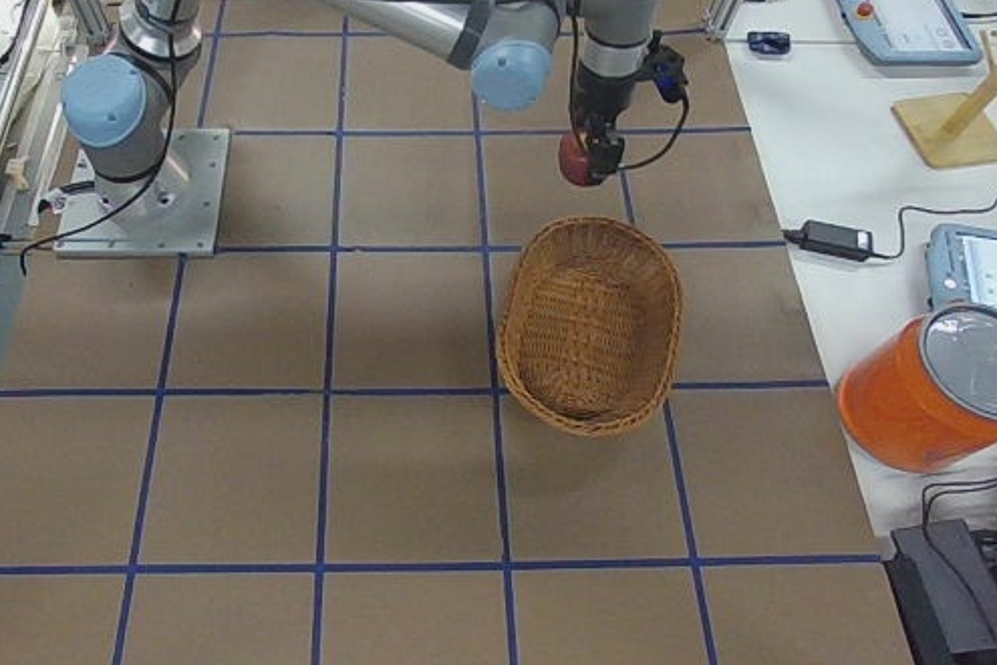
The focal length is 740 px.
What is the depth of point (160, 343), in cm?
110.5
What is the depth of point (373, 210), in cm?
122.0
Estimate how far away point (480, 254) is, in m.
1.179
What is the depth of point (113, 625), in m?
0.912
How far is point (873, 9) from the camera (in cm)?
149.7
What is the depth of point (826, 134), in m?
1.392
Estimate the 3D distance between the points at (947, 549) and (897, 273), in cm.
48.6
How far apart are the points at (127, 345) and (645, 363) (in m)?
0.751
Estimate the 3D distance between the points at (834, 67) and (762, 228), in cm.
52.4
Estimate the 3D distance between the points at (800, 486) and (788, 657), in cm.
21.5
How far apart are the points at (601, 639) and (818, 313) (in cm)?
65.5
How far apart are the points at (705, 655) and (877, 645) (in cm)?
20.8
